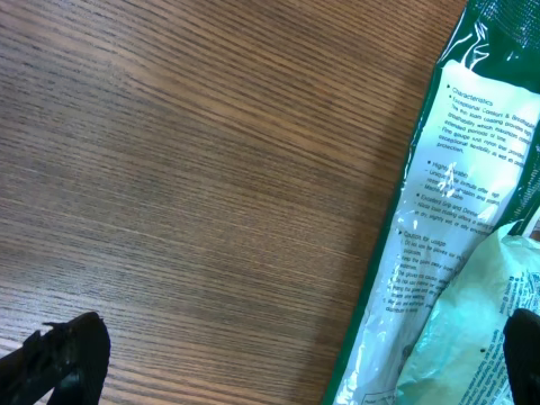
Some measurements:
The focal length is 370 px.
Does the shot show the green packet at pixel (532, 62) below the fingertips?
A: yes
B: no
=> B
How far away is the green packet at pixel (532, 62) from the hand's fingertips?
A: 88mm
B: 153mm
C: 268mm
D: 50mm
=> B
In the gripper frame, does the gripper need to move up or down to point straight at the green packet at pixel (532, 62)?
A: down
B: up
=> B
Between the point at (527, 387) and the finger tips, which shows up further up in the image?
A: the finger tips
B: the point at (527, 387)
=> A
